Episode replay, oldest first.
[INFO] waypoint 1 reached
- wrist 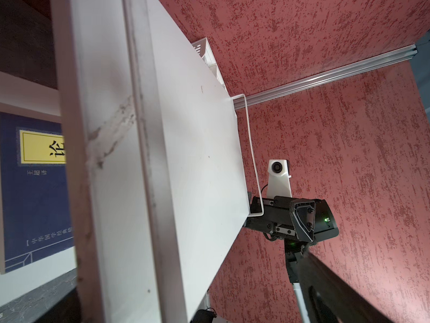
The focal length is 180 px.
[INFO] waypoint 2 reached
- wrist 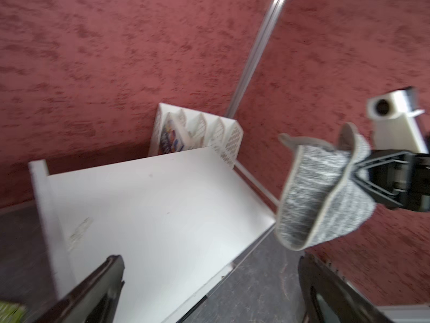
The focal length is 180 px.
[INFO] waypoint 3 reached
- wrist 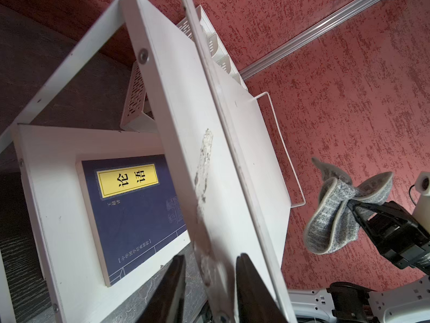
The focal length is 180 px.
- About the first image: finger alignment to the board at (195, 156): left: 13 mm / up: 22 mm
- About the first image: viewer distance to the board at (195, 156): 151 mm
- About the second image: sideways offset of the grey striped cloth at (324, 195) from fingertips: right: 127 mm
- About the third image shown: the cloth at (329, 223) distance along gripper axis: 169 mm
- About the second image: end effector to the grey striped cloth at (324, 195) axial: 103 mm
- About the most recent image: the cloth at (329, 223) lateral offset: right: 203 mm
